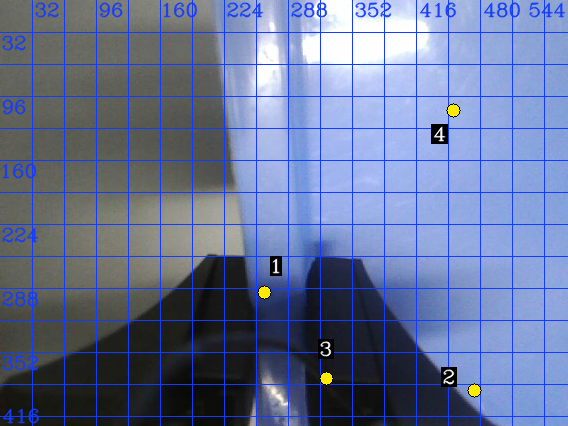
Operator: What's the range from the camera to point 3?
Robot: ~2.8 in.
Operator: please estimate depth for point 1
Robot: ~3.9 in.
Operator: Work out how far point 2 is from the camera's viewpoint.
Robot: ~6.2 in.
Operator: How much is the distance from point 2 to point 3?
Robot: ~4.5 in.
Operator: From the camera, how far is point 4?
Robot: ~5.1 in.
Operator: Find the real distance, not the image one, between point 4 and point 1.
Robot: ~3.1 in.
